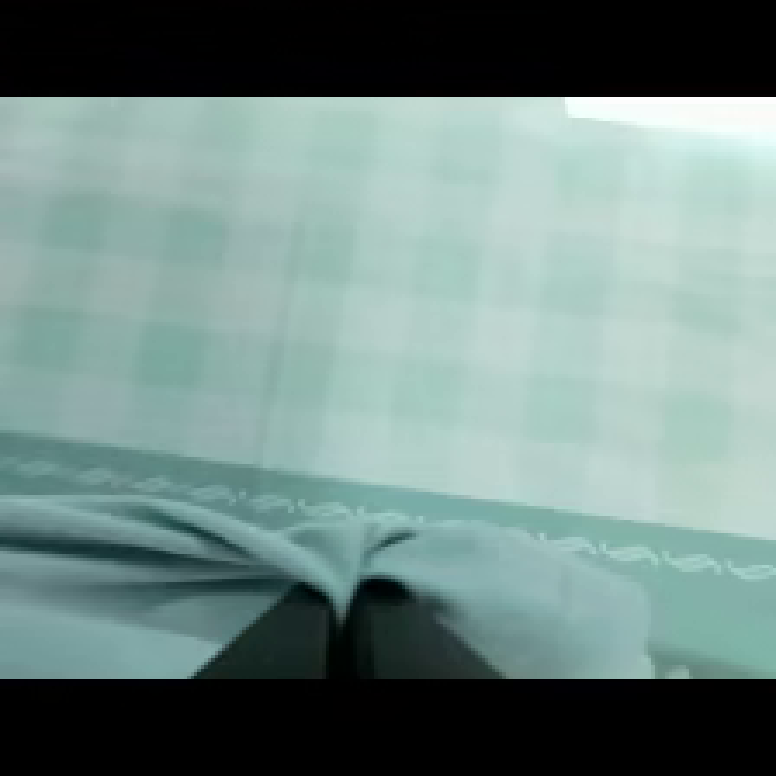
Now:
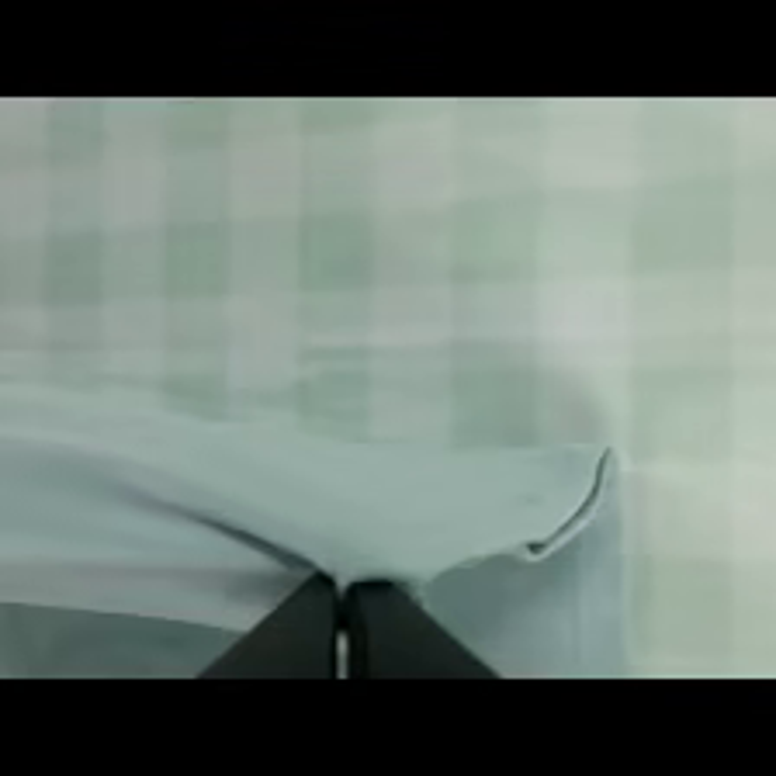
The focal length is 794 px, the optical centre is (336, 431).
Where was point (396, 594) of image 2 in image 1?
on the gripper
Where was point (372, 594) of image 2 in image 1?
on the gripper
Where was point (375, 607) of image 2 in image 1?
on the gripper
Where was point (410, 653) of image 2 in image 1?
on the gripper
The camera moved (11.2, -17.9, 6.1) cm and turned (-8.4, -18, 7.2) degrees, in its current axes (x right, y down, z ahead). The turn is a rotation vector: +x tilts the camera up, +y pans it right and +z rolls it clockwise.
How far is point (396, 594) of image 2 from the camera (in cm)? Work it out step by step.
Same point in image 1: it moves with the camera, so can't triangulate
Estimated depth ≈ 17.2 cm
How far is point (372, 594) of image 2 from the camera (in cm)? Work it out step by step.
Same point in image 1: it moves with the camera, so can't triangulate
Estimated depth ≈ 17.1 cm
